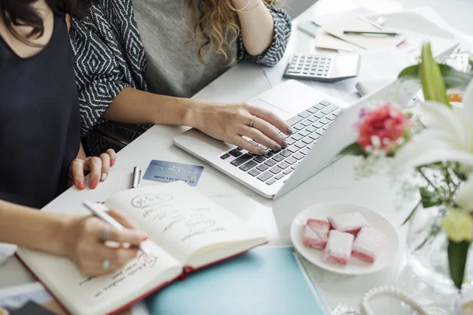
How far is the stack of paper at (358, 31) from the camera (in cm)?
139.0
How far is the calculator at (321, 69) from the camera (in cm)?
124.4
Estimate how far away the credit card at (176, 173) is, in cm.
92.2
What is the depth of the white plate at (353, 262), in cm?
76.7
